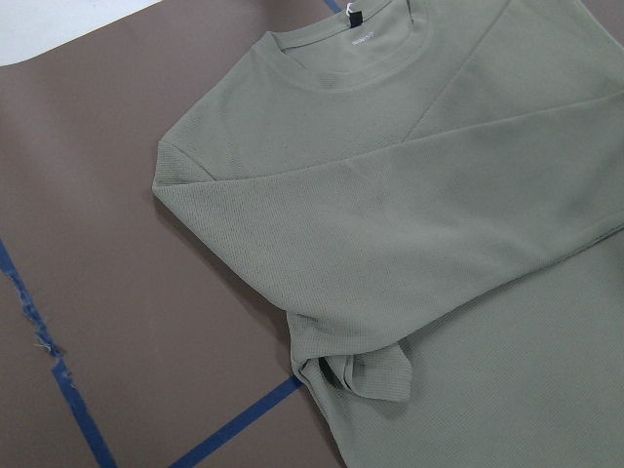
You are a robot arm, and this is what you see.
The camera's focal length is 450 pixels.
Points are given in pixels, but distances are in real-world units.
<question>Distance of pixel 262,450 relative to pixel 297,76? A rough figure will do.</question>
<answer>34 cm.</answer>
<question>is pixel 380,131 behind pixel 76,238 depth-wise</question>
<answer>Yes.</answer>
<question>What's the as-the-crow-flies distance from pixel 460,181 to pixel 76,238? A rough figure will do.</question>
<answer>34 cm.</answer>
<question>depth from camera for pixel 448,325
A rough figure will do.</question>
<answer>36 cm.</answer>
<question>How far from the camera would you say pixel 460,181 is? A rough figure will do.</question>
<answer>41 cm.</answer>
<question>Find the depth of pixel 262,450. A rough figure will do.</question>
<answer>32 cm.</answer>
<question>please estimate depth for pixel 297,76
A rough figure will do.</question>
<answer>45 cm.</answer>
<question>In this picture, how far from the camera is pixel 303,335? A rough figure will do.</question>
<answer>35 cm.</answer>
